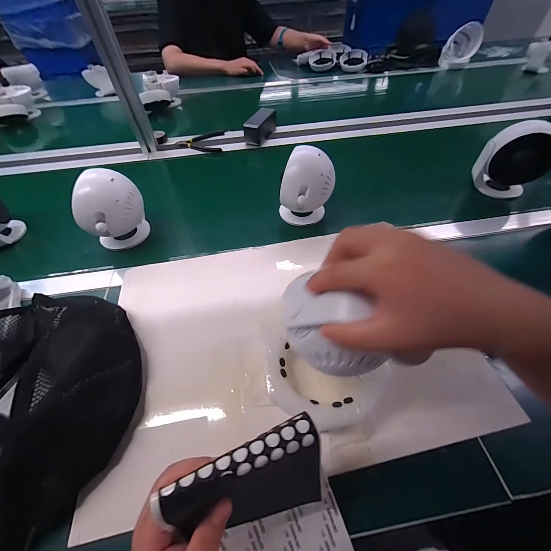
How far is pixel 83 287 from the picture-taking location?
0.43 metres

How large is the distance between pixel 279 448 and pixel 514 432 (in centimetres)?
28.1

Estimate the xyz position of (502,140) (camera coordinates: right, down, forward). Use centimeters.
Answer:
(45.0, -26.7, 51.5)

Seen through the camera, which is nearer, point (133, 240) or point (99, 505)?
point (99, 505)

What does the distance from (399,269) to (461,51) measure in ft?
5.20

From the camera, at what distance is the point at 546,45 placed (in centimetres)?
105.8

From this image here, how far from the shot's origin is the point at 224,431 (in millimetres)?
297

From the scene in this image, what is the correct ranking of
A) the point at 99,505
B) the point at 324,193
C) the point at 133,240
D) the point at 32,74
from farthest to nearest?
the point at 32,74 → the point at 133,240 → the point at 324,193 → the point at 99,505

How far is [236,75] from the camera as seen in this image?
3.789 ft

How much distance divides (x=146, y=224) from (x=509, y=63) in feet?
5.57

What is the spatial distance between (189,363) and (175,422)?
2.79 inches

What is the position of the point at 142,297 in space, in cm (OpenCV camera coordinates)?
(-21.3, 3.6, 41.8)

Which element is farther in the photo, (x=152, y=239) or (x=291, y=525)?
(x=152, y=239)

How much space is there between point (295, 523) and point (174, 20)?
180.0 cm

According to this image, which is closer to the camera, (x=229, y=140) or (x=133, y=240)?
(x=133, y=240)

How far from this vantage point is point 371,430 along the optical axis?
0.30 meters

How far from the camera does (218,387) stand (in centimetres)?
33.1

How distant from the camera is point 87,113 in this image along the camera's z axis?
5.857 ft

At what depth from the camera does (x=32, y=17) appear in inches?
68.45

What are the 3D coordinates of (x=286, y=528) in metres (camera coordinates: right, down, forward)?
(0.010, 0.232, 0.239)

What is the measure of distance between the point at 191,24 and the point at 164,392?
1.67 meters

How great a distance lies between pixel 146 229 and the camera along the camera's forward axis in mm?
536

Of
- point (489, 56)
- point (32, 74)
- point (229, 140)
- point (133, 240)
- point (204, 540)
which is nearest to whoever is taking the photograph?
point (204, 540)
